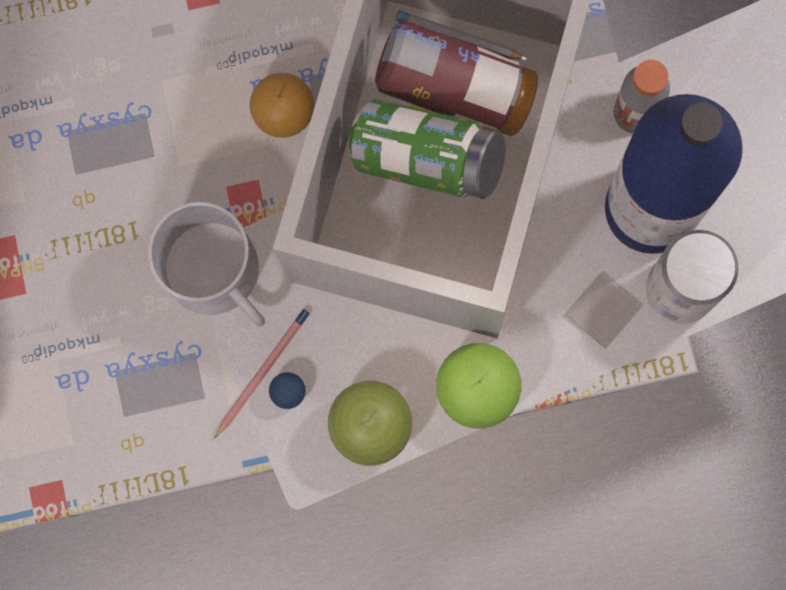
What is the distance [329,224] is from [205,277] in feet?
0.415

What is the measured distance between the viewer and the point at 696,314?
1483 mm

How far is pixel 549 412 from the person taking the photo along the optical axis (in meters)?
2.223

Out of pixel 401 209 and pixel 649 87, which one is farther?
pixel 401 209

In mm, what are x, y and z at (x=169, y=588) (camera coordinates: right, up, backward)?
(-295, -387, -2202)

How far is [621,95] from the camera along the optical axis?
150.9cm

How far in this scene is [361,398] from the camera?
147.7 centimetres

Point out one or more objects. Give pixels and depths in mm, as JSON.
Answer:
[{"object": "mug", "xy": [205, 260], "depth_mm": 1564}, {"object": "ball", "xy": [287, 390], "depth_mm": 1512}]

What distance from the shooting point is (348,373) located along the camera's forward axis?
1.547 m

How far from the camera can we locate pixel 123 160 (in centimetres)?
158.5

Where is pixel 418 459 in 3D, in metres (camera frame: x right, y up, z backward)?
(0.034, -0.219, -2.218)

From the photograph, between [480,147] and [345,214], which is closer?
[480,147]

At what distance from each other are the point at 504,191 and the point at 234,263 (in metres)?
0.262

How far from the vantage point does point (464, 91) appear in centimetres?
143.3

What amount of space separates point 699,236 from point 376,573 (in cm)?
91.5

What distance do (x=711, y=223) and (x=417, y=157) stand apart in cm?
32.5

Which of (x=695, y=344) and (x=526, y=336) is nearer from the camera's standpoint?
(x=526, y=336)

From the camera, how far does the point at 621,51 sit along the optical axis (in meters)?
2.297
